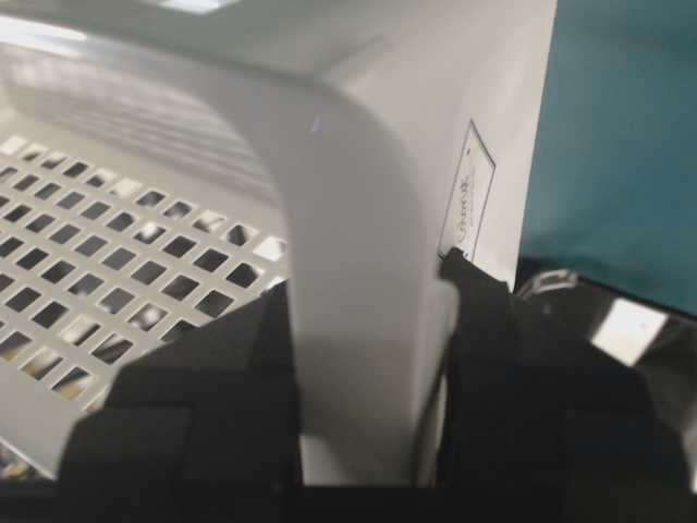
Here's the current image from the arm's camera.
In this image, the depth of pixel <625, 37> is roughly 50.3cm.
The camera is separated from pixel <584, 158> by 58.1cm.
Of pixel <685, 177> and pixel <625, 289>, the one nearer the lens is pixel <685, 177>.
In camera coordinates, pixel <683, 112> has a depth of 50.2cm.
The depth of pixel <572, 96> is 55.6cm.
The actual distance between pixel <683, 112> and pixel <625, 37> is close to 6.7cm.
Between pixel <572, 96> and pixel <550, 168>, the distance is 7.3cm.
